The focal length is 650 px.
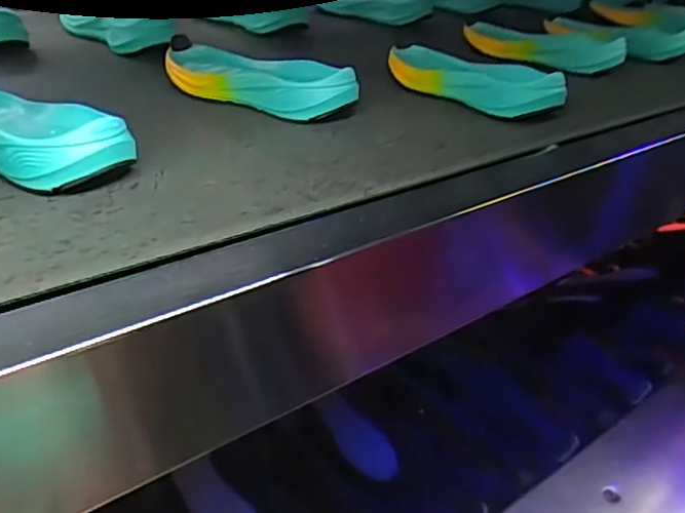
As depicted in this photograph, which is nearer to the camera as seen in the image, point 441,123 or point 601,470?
point 441,123

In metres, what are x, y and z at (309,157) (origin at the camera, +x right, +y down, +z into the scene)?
(-0.024, -0.074, 0.484)

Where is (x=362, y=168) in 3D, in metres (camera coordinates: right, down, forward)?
(0.014, -0.063, 0.464)

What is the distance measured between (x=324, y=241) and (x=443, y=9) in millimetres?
781

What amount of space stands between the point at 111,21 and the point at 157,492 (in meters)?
0.520

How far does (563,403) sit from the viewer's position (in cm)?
93.8

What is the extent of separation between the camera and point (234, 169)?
0.454 meters

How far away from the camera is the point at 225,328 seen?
72.5 centimetres

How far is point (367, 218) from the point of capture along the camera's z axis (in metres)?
0.385

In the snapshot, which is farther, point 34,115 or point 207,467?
point 207,467

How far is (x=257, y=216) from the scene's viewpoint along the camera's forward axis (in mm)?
391

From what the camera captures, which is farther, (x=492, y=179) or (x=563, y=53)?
(x=563, y=53)

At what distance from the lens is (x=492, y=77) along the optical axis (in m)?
0.577

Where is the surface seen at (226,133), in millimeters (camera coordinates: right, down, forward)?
(-93, -98, 521)

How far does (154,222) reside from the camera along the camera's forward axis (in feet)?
1.247

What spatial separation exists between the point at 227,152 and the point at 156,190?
8.1 centimetres

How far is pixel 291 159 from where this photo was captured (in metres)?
0.479

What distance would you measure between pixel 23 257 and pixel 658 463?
2.501 feet

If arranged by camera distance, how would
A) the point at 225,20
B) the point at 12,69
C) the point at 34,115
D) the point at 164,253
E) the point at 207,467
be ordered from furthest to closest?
the point at 225,20, the point at 207,467, the point at 12,69, the point at 34,115, the point at 164,253

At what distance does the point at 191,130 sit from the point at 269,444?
0.436 m

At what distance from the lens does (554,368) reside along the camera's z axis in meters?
0.982

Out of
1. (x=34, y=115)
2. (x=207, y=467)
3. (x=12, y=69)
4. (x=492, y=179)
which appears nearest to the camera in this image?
(x=492, y=179)

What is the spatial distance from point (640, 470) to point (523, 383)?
214 mm
